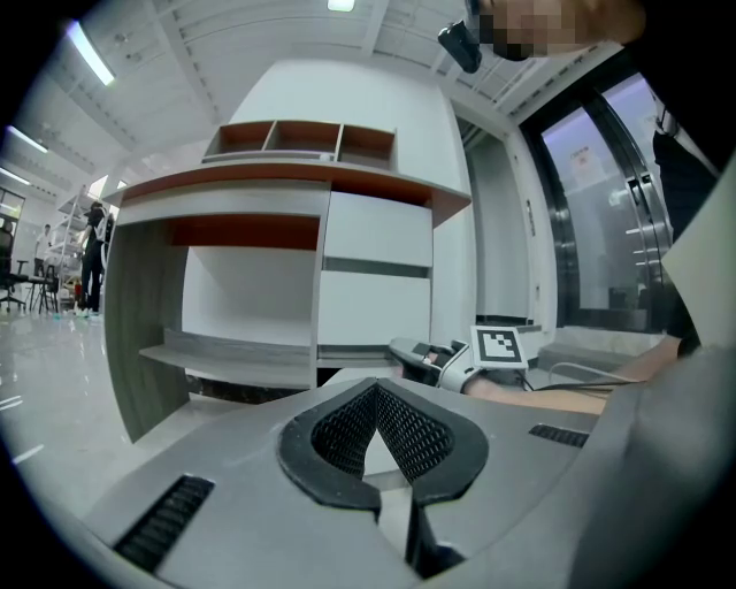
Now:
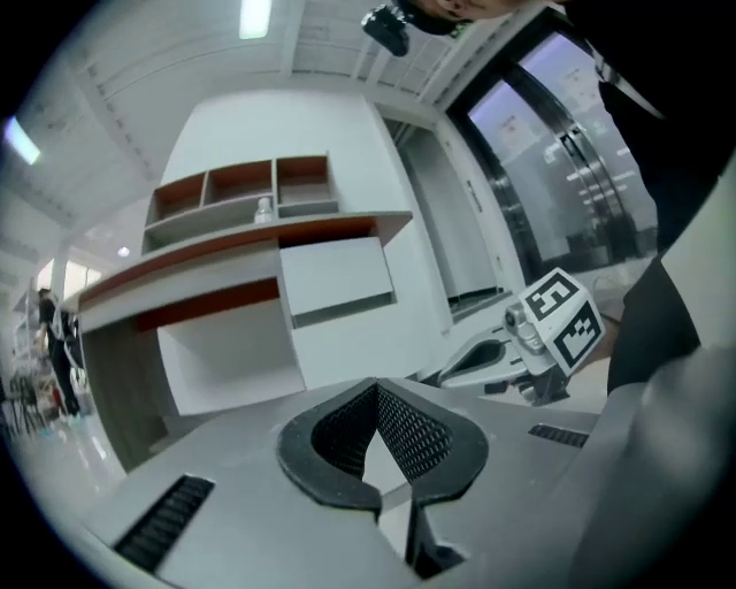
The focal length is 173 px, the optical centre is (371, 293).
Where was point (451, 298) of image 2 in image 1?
[478, 315]
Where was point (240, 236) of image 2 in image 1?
[296, 168]
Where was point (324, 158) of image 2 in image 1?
[392, 135]
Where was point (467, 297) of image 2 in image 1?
[494, 319]
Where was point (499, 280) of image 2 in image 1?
[532, 311]
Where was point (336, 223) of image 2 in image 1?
[394, 183]
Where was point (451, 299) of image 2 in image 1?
[478, 316]
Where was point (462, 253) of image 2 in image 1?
[502, 273]
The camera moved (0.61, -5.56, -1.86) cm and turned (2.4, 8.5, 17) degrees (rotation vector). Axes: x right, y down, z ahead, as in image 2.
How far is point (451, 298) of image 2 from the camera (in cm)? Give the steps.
In image 1: (478, 315)
Lens distortion: too large to triangulate
Depth ≈ 213.5 cm
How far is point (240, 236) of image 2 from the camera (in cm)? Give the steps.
In image 1: (296, 168)
Lens distortion: too large to triangulate
Depth ≈ 25.2 cm
